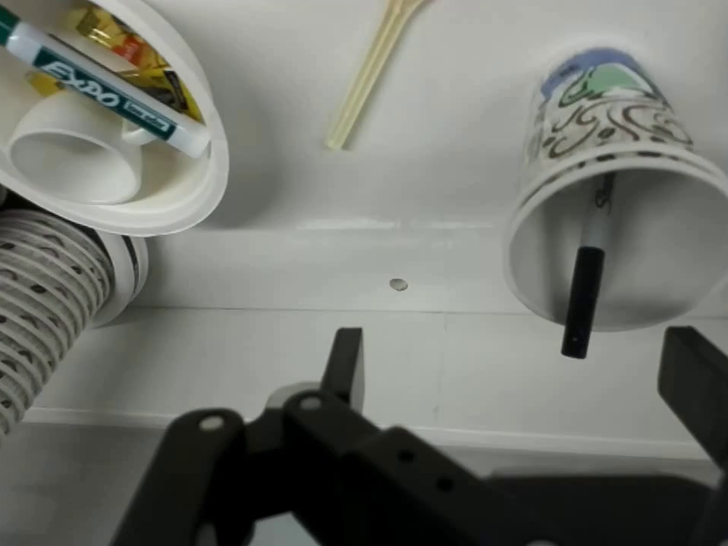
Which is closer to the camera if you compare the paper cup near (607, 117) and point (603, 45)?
paper cup near (607, 117)
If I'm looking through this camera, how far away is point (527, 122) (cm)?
30.9
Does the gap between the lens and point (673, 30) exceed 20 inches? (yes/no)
no
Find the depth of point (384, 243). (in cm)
40.2
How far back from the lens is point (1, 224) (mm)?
371
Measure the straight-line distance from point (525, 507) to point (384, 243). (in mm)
330
